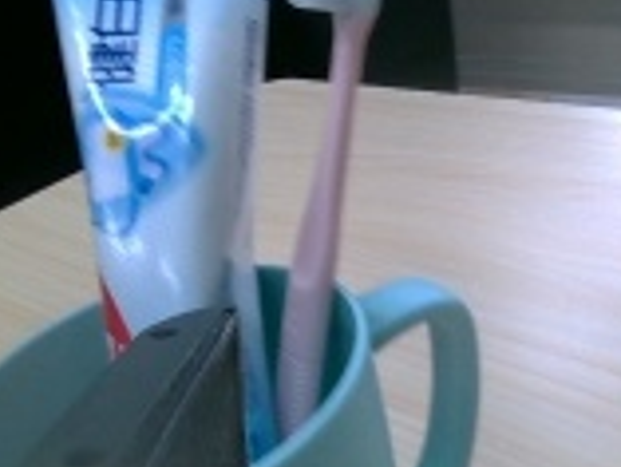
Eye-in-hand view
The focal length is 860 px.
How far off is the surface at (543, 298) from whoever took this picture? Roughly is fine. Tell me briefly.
Estimated at 34 centimetres.
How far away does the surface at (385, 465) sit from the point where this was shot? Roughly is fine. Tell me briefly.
18 centimetres.
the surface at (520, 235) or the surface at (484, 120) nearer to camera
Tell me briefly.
The surface at (520, 235) is the nearer one.
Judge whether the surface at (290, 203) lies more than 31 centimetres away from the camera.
yes
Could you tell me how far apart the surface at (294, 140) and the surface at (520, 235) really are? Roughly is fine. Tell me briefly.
I get 22 centimetres.
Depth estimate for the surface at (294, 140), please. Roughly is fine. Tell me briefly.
58 centimetres.
